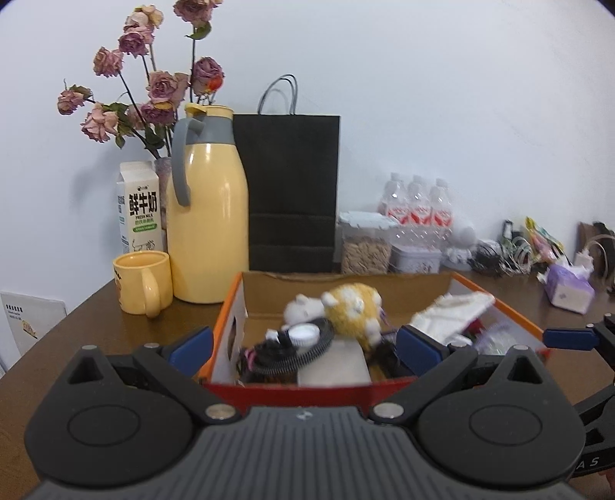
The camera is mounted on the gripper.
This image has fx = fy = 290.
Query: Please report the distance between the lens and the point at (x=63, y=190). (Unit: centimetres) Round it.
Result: Roughly 58 cm
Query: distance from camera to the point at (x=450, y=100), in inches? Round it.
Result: Roughly 24 in
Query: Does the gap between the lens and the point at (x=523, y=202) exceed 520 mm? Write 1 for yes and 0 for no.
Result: 1
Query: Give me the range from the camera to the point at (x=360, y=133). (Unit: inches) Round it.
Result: Roughly 25 in
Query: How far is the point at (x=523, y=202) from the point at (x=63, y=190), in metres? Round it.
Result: Roughly 1.38 m
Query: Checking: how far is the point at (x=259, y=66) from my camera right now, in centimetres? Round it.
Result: Roughly 56 cm
